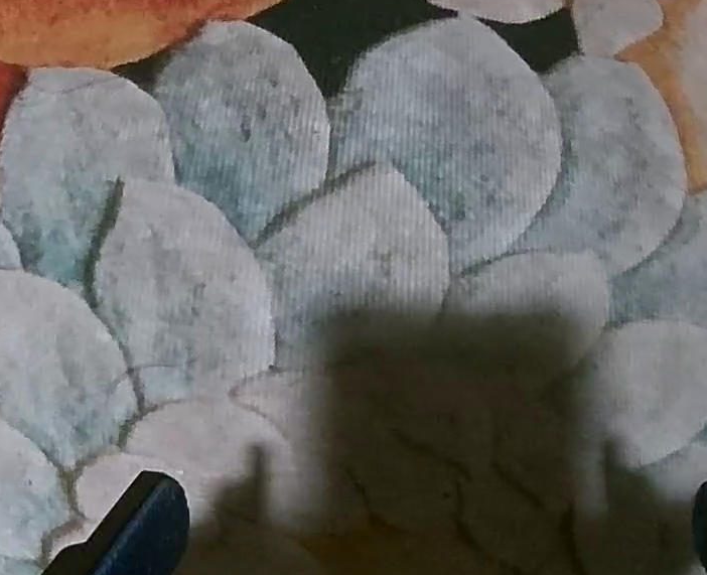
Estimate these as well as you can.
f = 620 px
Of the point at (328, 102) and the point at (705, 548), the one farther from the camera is the point at (328, 102).
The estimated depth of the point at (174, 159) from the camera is 19.6 centimeters.
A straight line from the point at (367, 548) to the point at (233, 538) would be 3.8 centimeters long.
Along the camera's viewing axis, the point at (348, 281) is 19.0 centimeters out.
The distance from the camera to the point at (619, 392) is 18.9 centimeters.
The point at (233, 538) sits 16.3 centimeters from the camera.
